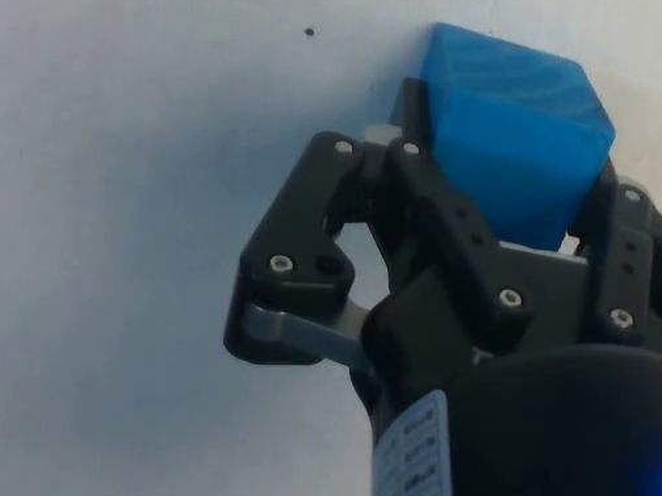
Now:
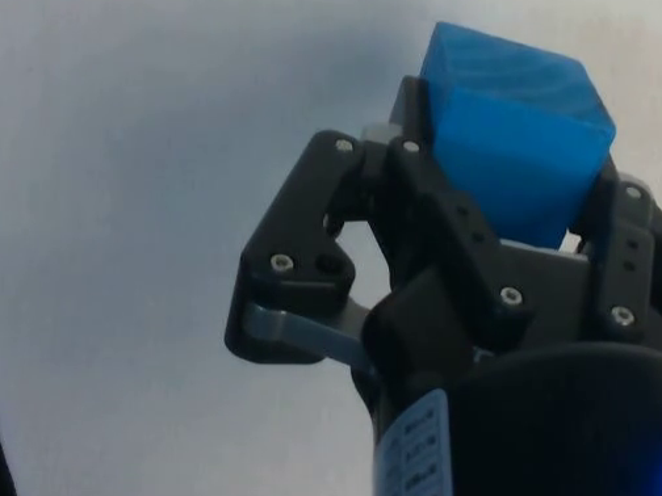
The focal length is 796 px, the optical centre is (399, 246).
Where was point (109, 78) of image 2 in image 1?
[62, 197]
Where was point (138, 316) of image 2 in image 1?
[102, 452]
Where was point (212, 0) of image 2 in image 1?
[185, 111]
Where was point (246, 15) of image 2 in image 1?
[227, 127]
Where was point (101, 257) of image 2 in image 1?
[57, 391]
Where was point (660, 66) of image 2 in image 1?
out of view
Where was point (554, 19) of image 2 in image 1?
hidden
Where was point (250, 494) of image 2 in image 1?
out of view
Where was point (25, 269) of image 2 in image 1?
out of view
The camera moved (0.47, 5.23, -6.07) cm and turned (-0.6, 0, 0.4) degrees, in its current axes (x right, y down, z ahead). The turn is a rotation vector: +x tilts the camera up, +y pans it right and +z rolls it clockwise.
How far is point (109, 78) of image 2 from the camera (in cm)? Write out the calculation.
In image 1: (62, 197)
Lens distortion: small
With the camera's turn undone = (62, 197) rotated by (0.6, 0, -0.4) degrees = (61, 191)
Shift in y = 191 − 78 = 113 px
Pixels from centre = 191 − 246 = -55 px
Depth = (focal length × move down − pixels from centre × move ahead) ÷ shift = (796 × 5.23 − (-55) × (-6.07)) ÷ 113 = (4163.08 − 333.85) ÷ 113 = 3829.23 ÷ 113 = 33.9 cm
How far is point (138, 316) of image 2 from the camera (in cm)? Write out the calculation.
In image 1: (102, 452)
Lens distortion: small
With the camera's turn undone = (102, 452) rotated by (0.6, 0, -0.4) degrees = (104, 445)
Shift in y = 445 − 316 = 129 px
Pixels from centre = 445 − 246 = 199 px
Depth = (focal length × move down − pixels from centre × move ahead) ÷ shift = (796 × 5.23 − 199 × (-6.07)) ÷ 129 = (4163.08 − (-1207.93)) ÷ 129 = 5371.01 ÷ 129 = 41.6 cm
